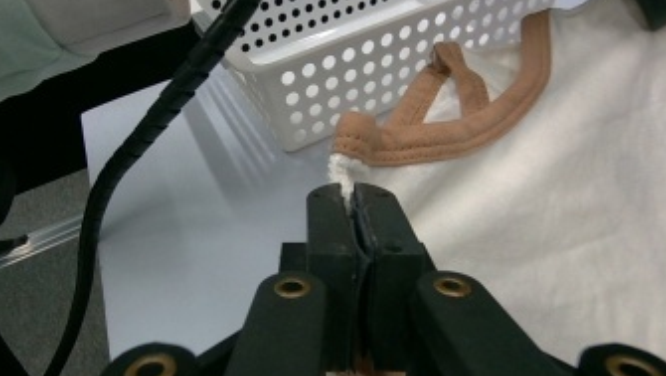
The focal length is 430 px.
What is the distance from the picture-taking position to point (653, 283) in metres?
0.199

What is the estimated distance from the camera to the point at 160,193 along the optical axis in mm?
296

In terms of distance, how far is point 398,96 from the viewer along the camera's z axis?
31.5 cm

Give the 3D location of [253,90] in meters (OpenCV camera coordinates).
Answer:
(-0.053, -0.065, 0.287)

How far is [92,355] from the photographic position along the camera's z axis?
98.2 cm

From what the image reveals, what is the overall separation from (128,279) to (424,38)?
0.783ft

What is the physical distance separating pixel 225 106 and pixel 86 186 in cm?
132.7

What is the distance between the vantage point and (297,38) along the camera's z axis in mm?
426

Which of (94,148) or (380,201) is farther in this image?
(94,148)

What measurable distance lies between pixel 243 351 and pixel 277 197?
0.222 meters

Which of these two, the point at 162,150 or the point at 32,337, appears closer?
the point at 162,150

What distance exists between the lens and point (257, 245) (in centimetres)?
25.0

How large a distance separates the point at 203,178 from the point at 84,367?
3.033ft

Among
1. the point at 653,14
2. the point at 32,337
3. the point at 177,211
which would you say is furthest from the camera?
the point at 32,337

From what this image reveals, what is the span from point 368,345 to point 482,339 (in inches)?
1.16

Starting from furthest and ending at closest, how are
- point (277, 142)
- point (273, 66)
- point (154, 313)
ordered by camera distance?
1. point (277, 142)
2. point (273, 66)
3. point (154, 313)

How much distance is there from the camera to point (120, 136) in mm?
355

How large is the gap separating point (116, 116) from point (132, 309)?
21.7cm

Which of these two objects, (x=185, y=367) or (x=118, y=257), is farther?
(x=118, y=257)

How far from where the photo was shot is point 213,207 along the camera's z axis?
0.914 feet

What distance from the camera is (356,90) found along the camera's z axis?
0.293 m

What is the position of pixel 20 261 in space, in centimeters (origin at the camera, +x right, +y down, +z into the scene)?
(-94.4, 22.2, 124.9)

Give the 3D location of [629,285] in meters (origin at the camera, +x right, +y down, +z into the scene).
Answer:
(0.133, 0.044, 0.200)
